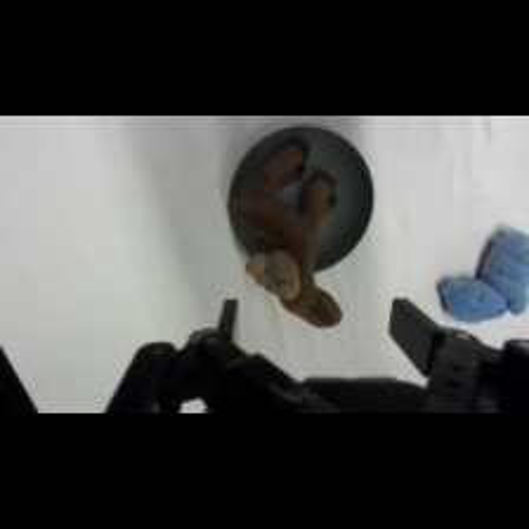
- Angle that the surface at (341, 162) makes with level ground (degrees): 63
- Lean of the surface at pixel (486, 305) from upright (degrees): 70
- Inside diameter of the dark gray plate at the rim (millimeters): 159
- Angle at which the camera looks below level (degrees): 75
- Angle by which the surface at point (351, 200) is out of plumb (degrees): 30
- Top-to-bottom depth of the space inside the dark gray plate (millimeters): 52
